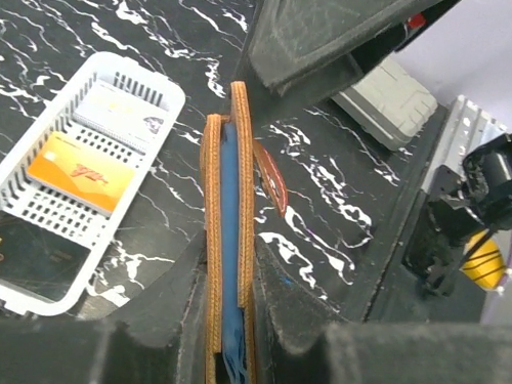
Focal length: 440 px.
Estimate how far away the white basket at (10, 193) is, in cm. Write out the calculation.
Physical span ≈ 10.9 cm
Edge pixels: (8, 152), (123, 216)
Apparent span = sqrt((123 - 8)^2 + (216 - 152)^2) = 132 px
Distance from the camera = focal length * physical span / apparent span = 440 * 10.9 / 132 = 36.3 cm
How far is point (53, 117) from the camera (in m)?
0.41
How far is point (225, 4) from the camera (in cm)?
65.6
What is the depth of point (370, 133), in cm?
61.0
